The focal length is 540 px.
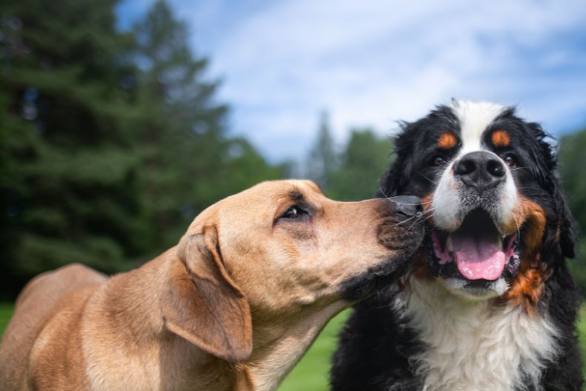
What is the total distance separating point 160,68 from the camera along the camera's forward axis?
145 ft

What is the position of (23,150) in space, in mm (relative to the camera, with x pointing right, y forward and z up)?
(-12964, 27772, 2136)

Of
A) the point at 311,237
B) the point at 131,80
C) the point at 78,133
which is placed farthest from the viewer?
the point at 131,80

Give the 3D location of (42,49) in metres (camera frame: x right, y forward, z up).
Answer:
(-12.55, 28.98, 7.34)

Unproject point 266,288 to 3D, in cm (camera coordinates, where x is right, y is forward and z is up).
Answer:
(-14, 291, -50)

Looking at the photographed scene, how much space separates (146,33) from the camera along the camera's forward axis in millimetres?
45060

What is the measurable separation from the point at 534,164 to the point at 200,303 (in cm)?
216

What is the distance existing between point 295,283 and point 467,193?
104 cm

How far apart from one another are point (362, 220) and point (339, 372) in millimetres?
1066

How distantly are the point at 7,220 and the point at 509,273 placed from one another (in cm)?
2924

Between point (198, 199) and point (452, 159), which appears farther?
point (198, 199)

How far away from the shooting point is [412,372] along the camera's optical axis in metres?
3.13

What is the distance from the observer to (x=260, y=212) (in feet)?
9.92

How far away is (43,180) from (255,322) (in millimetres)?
27143

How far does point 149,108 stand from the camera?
122 ft

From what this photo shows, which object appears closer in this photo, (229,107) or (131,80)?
(131,80)

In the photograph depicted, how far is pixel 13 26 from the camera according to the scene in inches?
1097

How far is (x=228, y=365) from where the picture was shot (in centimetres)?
287

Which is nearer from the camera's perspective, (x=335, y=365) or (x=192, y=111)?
(x=335, y=365)

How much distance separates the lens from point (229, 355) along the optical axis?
252 cm

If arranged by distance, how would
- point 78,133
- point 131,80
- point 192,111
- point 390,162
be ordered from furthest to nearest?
1. point 192,111
2. point 131,80
3. point 78,133
4. point 390,162

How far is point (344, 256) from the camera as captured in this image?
117 inches

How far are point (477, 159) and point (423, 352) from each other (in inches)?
47.1
